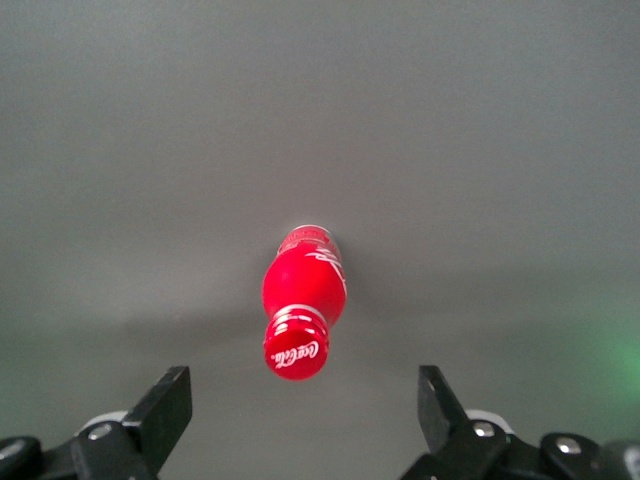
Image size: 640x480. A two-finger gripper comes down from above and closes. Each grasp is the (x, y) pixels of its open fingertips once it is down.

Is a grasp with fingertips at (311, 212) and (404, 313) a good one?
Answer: No

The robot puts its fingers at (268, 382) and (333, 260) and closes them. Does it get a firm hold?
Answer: Yes

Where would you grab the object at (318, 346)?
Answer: [[257, 265], [356, 355]]

